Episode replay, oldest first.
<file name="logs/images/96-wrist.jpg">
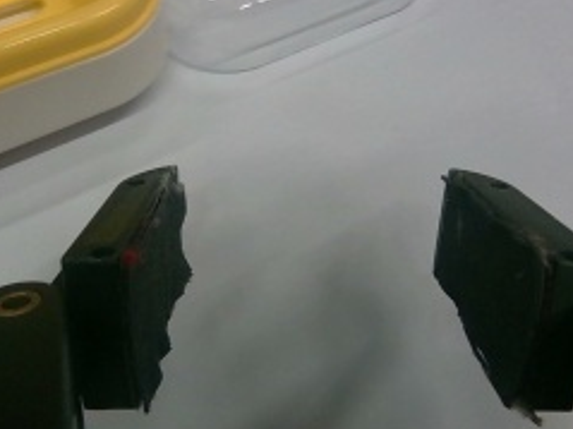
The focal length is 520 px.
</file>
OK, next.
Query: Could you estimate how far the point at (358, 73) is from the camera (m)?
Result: 0.155 meters
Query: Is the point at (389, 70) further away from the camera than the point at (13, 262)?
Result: yes
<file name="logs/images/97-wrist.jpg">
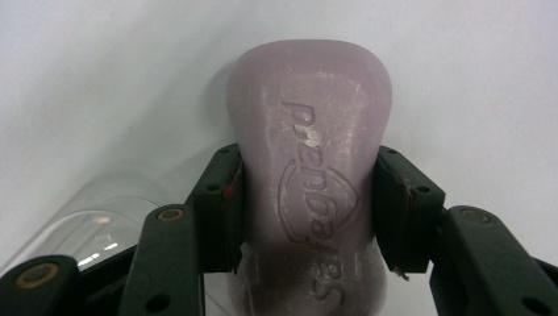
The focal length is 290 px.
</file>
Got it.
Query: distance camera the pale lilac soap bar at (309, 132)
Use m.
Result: 0.076 meters
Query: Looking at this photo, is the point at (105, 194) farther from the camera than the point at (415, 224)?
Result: yes
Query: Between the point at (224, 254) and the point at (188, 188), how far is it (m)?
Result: 0.044 meters
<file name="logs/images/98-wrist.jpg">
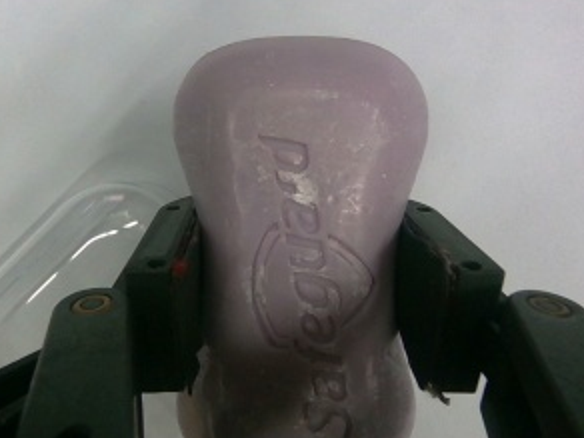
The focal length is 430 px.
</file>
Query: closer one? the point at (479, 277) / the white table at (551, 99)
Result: the point at (479, 277)
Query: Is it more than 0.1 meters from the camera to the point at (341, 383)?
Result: no
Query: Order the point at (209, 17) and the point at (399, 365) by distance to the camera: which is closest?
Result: the point at (399, 365)
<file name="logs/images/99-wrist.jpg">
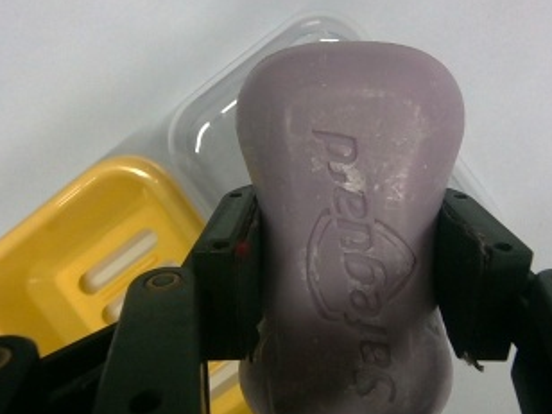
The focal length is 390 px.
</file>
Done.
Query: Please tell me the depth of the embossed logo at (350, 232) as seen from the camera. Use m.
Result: 0.069 meters
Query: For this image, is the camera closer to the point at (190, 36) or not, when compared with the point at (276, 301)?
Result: no
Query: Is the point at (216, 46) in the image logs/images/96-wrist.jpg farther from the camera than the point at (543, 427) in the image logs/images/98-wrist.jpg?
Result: yes
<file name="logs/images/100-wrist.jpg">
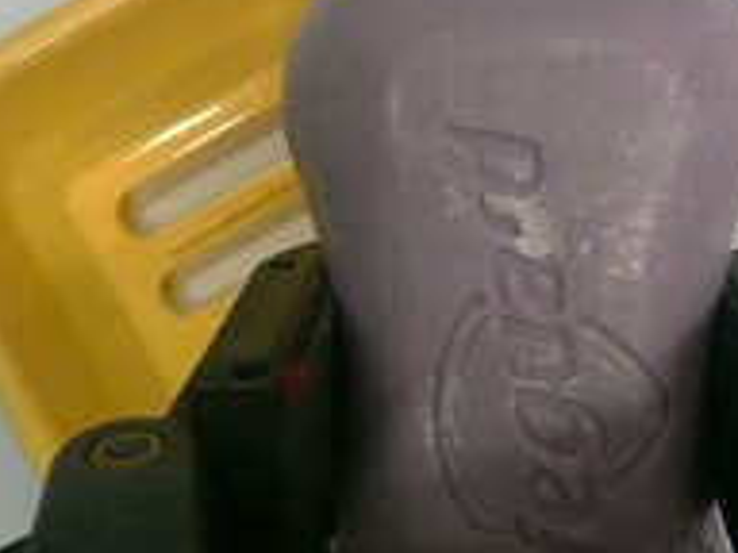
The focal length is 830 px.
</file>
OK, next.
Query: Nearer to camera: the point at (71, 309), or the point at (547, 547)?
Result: the point at (547, 547)
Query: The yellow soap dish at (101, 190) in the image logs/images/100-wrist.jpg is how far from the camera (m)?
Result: 0.164 meters
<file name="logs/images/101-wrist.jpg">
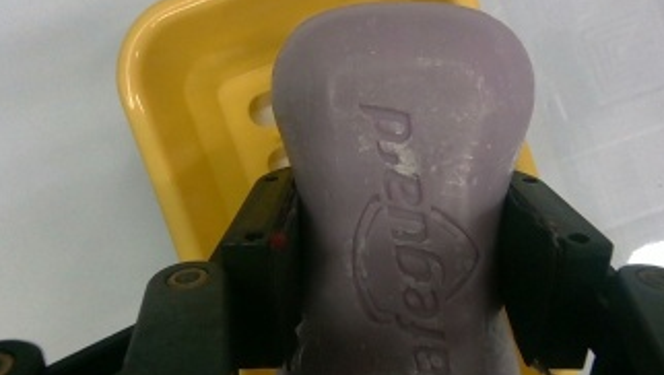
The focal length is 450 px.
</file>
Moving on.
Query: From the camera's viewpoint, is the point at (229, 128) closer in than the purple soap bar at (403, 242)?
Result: no
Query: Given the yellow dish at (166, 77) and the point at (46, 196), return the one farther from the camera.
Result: the point at (46, 196)
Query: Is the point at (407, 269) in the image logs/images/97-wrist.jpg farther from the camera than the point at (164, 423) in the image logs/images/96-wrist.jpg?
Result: no
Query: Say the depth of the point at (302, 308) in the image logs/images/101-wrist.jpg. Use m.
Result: 0.082 meters
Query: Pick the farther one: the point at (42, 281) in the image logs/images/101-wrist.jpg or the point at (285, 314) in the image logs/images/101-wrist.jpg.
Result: the point at (42, 281) in the image logs/images/101-wrist.jpg
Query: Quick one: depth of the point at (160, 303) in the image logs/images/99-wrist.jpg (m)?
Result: 0.064 meters
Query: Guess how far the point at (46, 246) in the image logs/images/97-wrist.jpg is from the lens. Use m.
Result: 0.111 meters
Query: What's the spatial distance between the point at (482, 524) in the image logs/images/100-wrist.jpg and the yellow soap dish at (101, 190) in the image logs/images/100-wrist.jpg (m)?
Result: 0.118 meters
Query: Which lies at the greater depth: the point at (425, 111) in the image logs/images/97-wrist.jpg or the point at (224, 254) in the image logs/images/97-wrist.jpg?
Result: the point at (425, 111) in the image logs/images/97-wrist.jpg
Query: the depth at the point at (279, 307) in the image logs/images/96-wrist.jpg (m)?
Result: 0.119 meters
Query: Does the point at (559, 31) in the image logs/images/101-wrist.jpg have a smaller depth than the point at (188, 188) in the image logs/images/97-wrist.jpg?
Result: no
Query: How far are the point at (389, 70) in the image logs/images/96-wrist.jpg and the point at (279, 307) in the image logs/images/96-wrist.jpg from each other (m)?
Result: 0.082 meters
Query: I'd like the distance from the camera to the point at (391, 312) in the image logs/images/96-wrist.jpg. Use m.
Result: 0.120 meters
